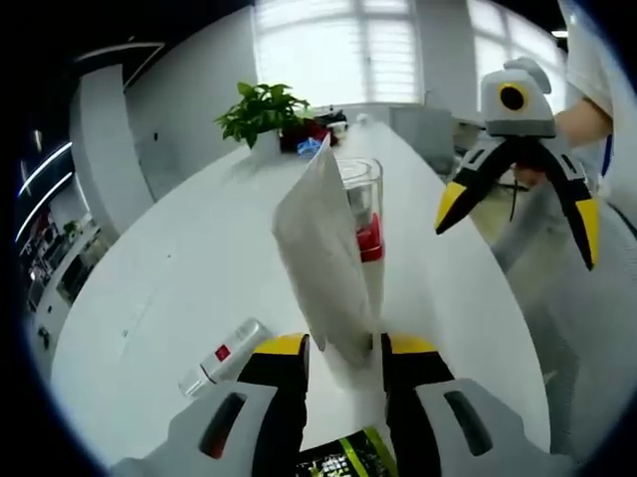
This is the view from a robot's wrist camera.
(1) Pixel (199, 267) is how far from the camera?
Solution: around 30.9 cm
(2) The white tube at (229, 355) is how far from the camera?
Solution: around 16.1 cm
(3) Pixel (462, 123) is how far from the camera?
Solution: around 169.6 cm
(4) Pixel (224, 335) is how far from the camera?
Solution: around 20.8 cm
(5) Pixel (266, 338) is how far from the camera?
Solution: around 19.3 cm
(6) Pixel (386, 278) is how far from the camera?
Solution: around 25.7 cm
